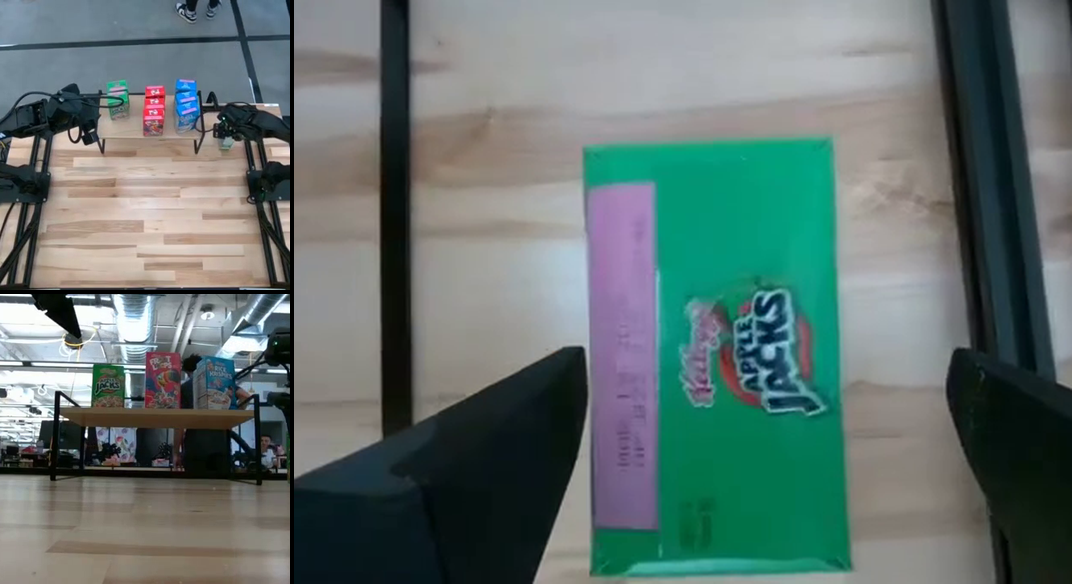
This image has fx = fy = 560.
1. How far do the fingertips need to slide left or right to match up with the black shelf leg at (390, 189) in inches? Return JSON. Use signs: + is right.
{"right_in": -5.5}
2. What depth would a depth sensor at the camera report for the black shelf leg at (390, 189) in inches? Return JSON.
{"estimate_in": 8.4}
